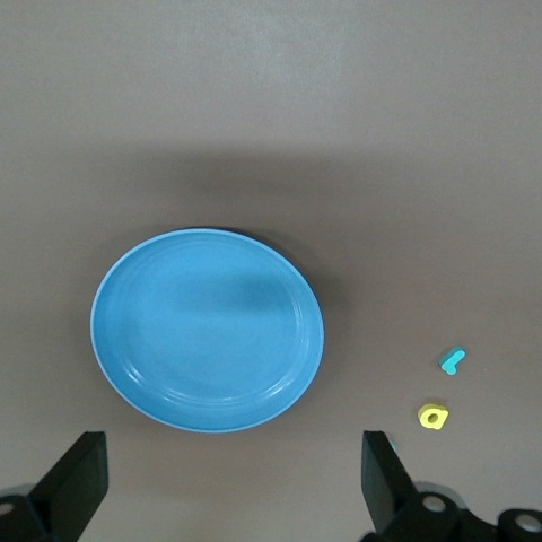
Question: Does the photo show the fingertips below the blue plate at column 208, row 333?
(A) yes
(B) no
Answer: A

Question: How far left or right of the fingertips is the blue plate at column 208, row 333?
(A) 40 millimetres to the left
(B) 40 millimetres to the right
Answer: A

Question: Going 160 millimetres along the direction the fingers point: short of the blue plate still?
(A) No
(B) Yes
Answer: B

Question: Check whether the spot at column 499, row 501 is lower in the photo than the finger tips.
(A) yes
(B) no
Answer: A

